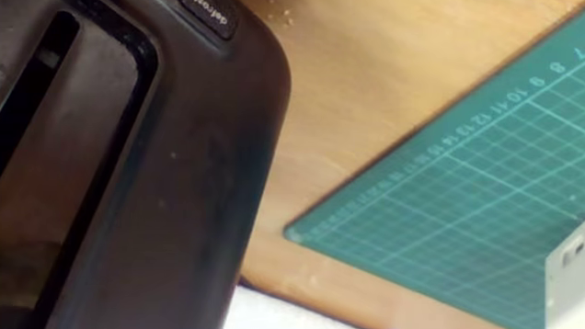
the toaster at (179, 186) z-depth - 25.9 centimeters.
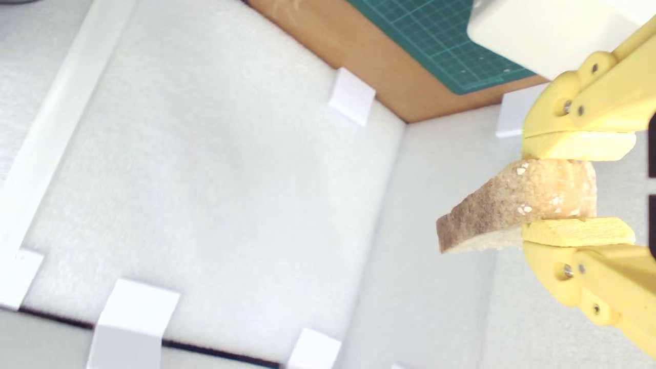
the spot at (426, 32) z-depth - 46.3 centimeters.
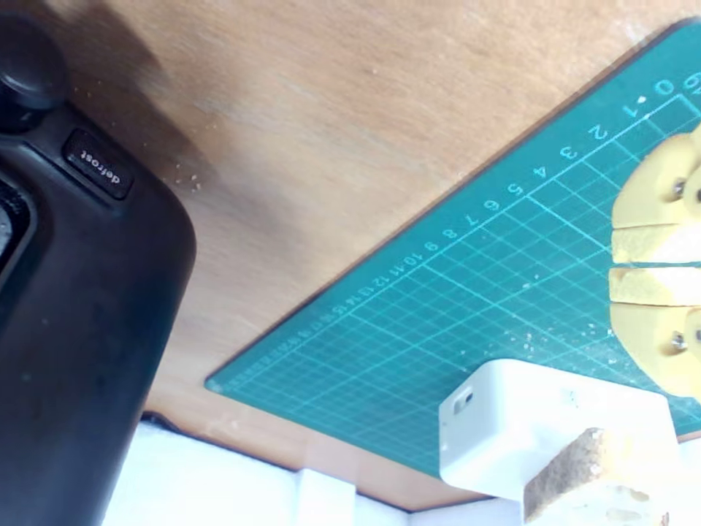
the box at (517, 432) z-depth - 35.3 centimeters.
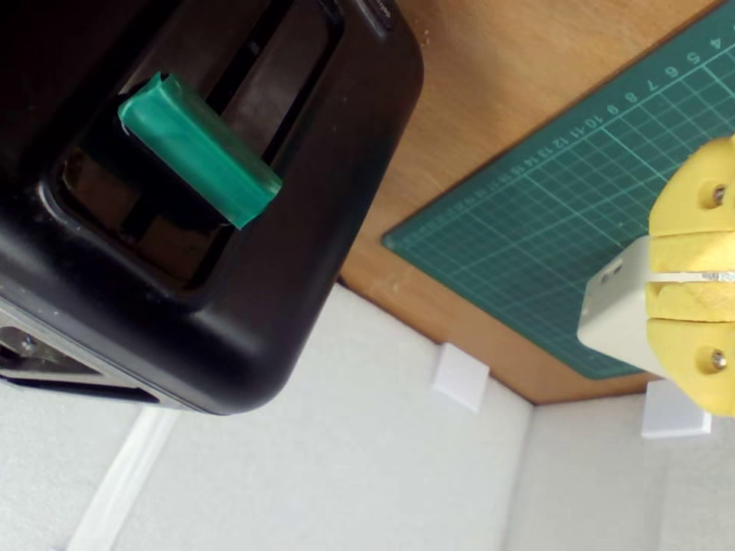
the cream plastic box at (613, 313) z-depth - 47.8 centimeters.
